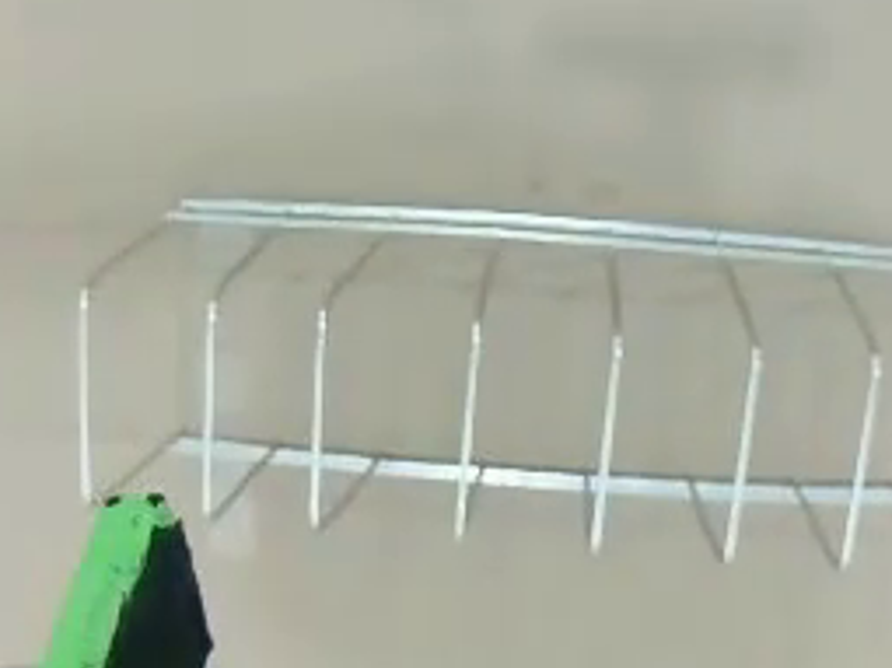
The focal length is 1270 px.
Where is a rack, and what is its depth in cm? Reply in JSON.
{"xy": [355, 347], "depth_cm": 43.4}
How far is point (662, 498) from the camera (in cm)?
44.0
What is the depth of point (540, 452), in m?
0.44
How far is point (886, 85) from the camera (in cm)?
41.9
